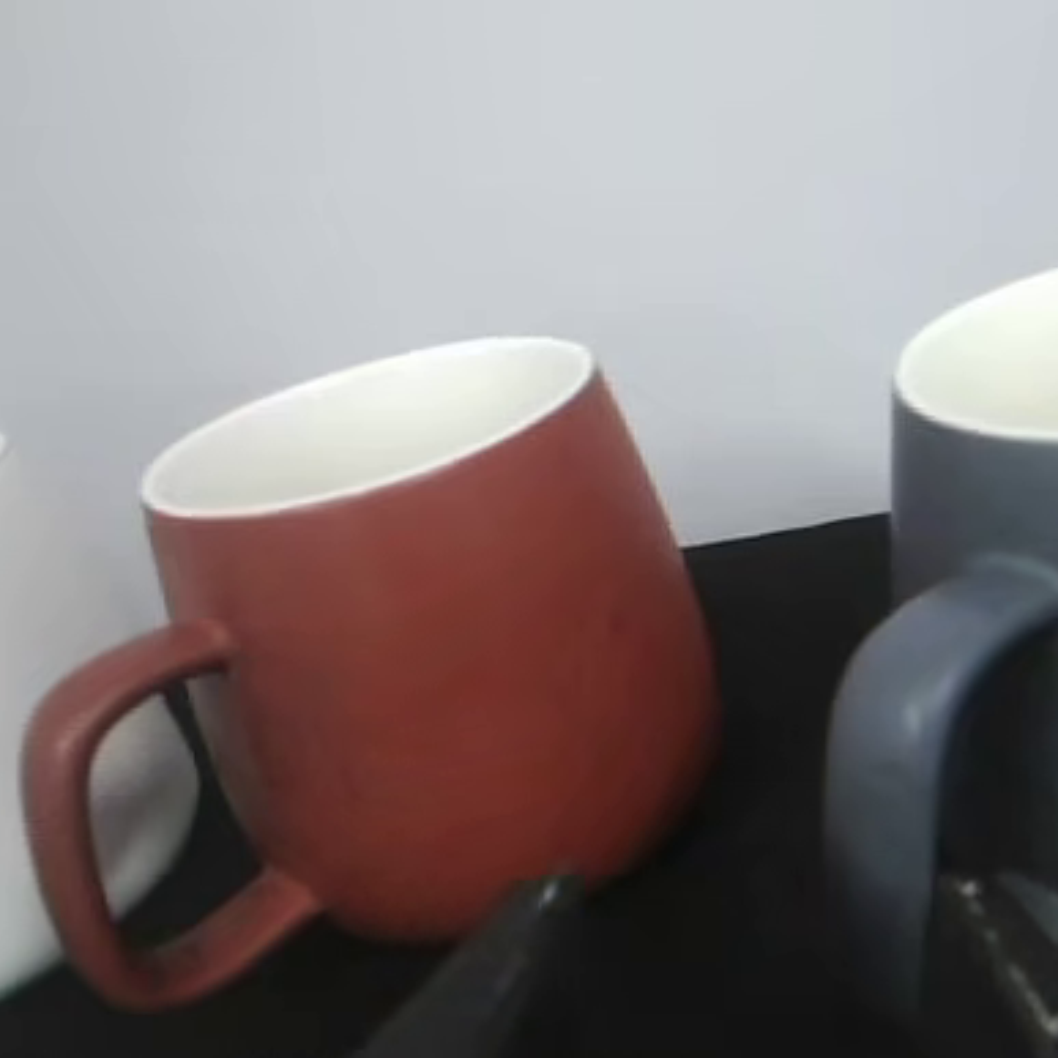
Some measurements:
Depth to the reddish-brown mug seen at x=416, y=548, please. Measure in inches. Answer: 7.9 in
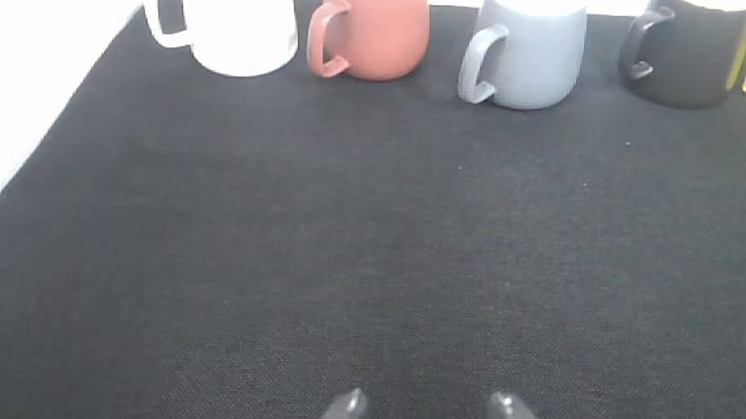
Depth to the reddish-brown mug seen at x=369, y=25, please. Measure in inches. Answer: 20.4 in
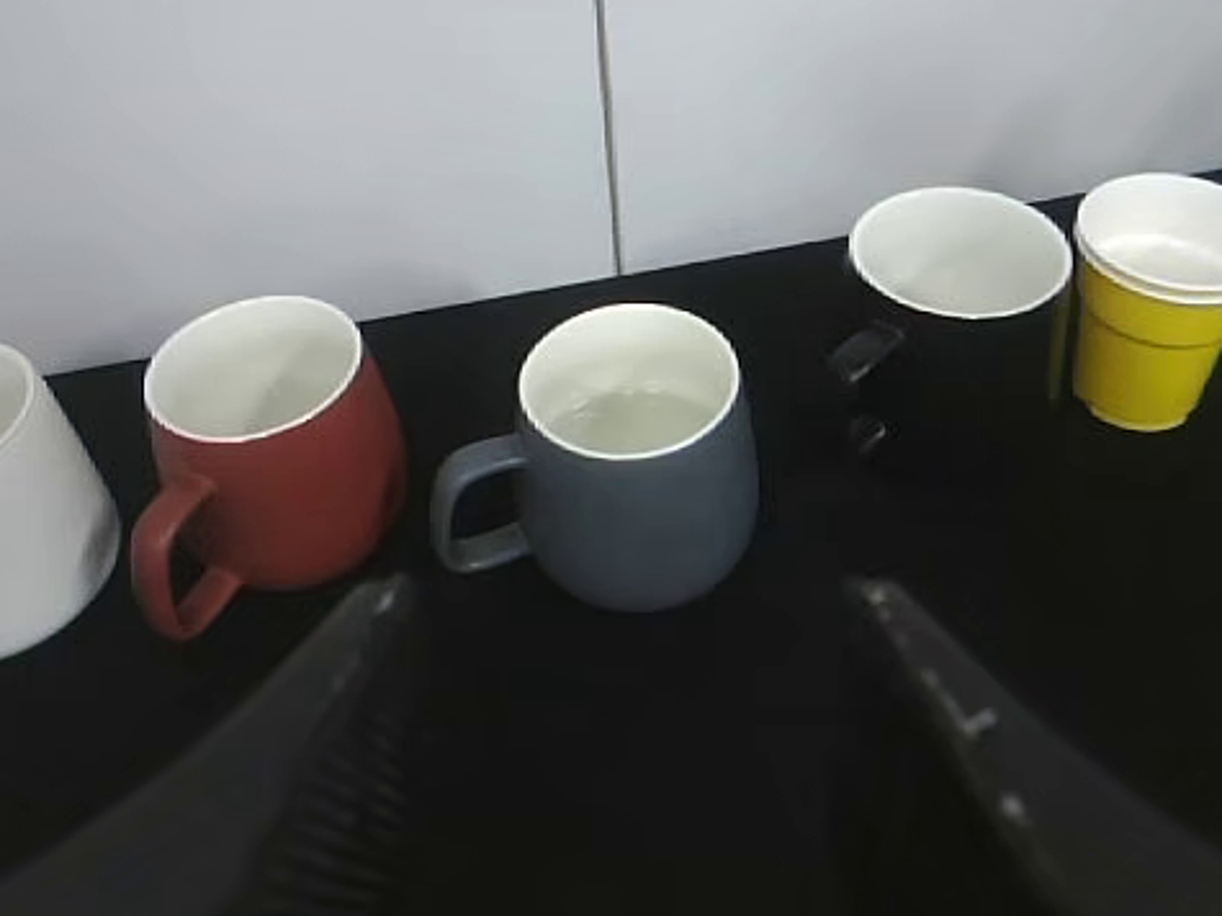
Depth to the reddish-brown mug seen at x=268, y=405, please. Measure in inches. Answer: 20.2 in
